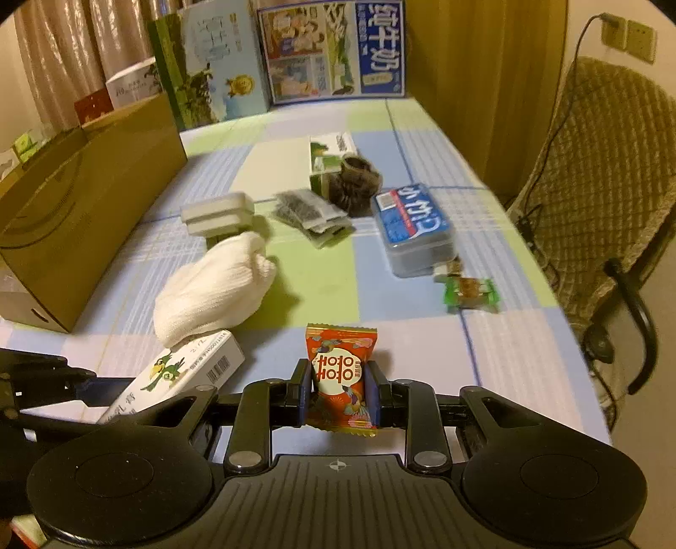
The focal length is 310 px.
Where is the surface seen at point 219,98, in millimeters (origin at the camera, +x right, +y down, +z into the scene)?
(-237, -389, 515)

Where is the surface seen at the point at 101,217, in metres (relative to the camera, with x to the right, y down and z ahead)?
(-0.268, -0.085, 0.277)

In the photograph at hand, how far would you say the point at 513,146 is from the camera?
2.433 ft

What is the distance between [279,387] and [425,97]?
774mm

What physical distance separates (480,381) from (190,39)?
2.244ft

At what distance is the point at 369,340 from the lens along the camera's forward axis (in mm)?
155

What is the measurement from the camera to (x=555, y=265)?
661 millimetres

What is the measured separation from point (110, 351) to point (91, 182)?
0.612ft

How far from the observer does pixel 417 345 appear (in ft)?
0.688

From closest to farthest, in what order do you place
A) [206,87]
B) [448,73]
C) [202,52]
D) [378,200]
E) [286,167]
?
[378,200] < [286,167] < [202,52] < [206,87] < [448,73]

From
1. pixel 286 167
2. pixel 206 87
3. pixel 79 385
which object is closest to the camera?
pixel 79 385

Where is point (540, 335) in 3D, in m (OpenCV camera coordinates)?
(0.152, 0.033, 0.201)

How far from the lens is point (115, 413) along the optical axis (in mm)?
147

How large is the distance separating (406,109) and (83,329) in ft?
1.992

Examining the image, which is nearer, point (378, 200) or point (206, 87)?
point (378, 200)

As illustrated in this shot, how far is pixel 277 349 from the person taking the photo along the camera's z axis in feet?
0.712

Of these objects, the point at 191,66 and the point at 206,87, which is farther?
the point at 206,87

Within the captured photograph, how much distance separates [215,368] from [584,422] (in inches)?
9.76

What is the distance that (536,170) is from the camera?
2.276 feet

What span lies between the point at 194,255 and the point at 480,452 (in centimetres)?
30.4

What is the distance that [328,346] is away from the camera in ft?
0.502

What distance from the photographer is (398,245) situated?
230mm

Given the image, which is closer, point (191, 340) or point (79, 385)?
point (79, 385)
